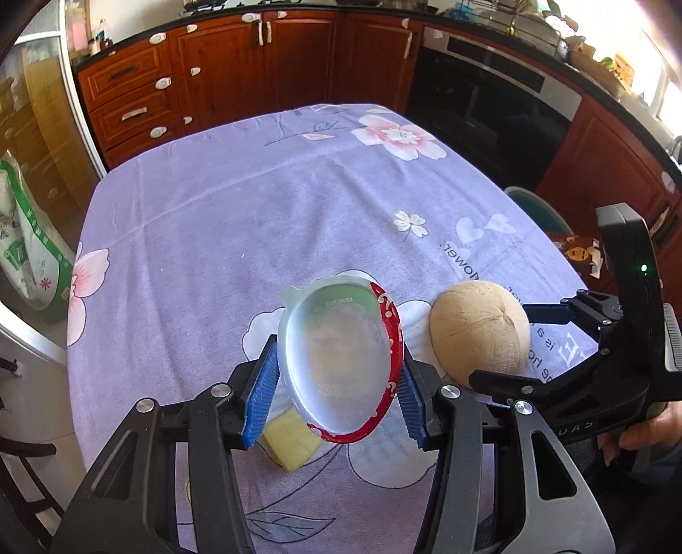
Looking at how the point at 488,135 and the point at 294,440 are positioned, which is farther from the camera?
the point at 488,135

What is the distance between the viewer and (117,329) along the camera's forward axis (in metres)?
0.17

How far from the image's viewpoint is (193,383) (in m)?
0.16

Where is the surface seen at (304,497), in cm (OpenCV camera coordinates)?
(-1.8, 14.1, 12.2)

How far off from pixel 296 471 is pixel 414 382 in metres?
0.11

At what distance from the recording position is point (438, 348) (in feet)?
0.60

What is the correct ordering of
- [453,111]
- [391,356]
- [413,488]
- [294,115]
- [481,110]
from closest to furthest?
1. [391,356]
2. [413,488]
3. [294,115]
4. [481,110]
5. [453,111]

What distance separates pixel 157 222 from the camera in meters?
0.24

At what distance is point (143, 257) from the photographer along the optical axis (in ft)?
0.71

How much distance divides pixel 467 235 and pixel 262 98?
121.6cm

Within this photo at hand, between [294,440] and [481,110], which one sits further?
[481,110]

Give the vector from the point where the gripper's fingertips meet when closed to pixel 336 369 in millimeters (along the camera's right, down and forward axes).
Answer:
(1, 5, -22)

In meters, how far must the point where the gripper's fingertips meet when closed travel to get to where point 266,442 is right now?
0.08

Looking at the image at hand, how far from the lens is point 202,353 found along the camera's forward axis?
0.565 ft

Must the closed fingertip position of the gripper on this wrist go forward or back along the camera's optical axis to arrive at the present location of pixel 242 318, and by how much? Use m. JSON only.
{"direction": "forward", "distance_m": 0.061}

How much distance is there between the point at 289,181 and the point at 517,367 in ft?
0.97

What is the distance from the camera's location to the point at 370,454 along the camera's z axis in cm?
14.3

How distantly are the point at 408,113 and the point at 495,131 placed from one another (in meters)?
0.40

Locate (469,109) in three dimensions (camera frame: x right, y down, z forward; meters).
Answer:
(0.449, -0.552, 0.647)

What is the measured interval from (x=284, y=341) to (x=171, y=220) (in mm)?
226

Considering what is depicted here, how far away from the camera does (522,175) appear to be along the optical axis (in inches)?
23.54

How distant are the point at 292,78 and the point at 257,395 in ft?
4.52

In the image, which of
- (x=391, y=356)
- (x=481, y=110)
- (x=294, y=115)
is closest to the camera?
(x=391, y=356)

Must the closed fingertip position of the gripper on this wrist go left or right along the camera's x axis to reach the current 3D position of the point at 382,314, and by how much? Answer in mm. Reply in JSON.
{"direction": "right", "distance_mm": 21}

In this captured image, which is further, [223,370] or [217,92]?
[217,92]

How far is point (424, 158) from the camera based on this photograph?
350 mm

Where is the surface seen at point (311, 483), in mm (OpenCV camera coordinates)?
(-14, 132, 129)
